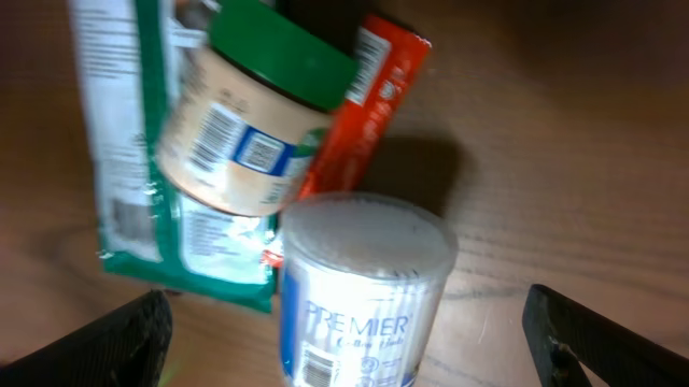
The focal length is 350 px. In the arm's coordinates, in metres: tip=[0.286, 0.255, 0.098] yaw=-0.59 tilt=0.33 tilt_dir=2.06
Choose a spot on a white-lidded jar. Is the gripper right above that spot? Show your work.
White-lidded jar: pixel (371, 247)
Going straight down, the gripper lands at: (380, 239)
Error right in the picture ≈ -0.003 m
Error up in the picture ≈ -0.002 m
Picture right, in the arm's axes = (cos(yaw), sin(yaw)) = (cos(-0.59), sin(-0.59)) = (0.831, -0.556)
Picture up, in the arm's axes = (-sin(yaw), cos(yaw)) = (0.556, 0.831)
Move = error right × picture right + error up × picture up = -0.003 × (0.831, -0.556) + (-0.002) × (0.556, 0.831) = (-0.004, 0.000) m
New position = tip + move = (0.286, 0.255) + (-0.004, 0.000) = (0.282, 0.255) m
Distance to move = √((-0.004)² + 0.000²) = 0.004 m
Lined up (within 0.02 m)? 0.004 < 0.02, so yes
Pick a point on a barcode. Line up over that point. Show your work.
Barcode: pixel (371, 52)
Going straight down, the gripper lands at: (380, 239)
Error right in the picture ≈ -0.015 m
Error up in the picture ≈ 0.079 m
Picture right, in the arm's axes = (cos(yaw), sin(yaw)) = (cos(-0.59), sin(-0.59)) = (0.831, -0.556)
Picture up, in the arm's axes = (-sin(yaw), cos(yaw)) = (0.556, 0.831)
Move = error right × picture right + error up × picture up = -0.015 × (0.831, -0.556) + 0.079 × (0.556, 0.831) = (0.031, 0.074) m
New position = tip + move = (0.286, 0.255) + (0.031, 0.074) = (0.317, 0.329) m
Distance to move = √(0.031² + 0.074²) = 0.080 m
Lined up before the move (within 0.02 m)? 0.080 ≥ 0.02, so no
